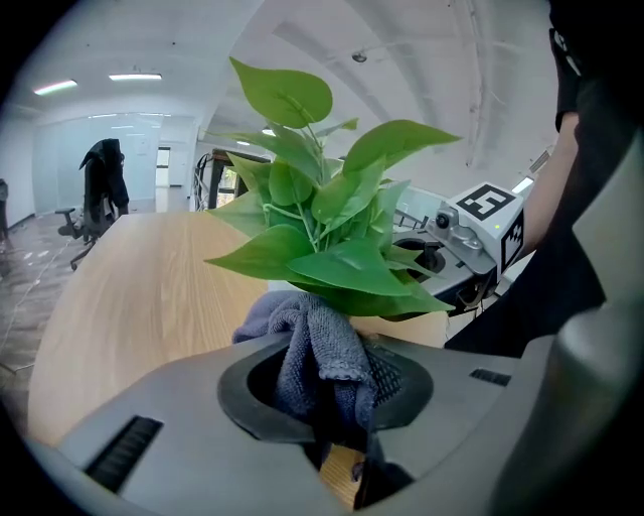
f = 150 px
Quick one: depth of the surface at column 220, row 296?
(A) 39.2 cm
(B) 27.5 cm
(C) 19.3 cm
C
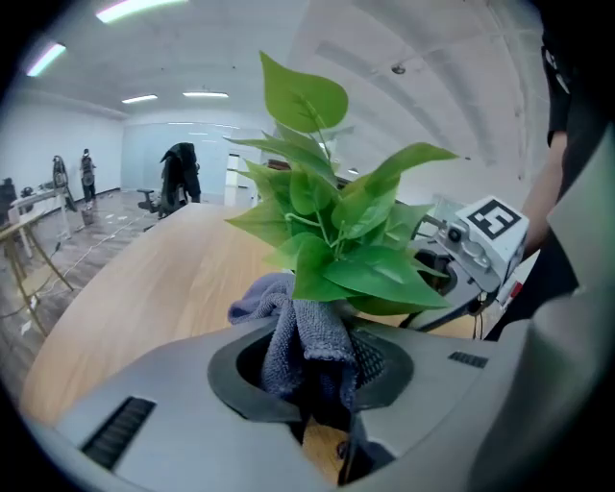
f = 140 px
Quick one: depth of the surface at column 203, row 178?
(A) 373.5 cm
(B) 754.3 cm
A
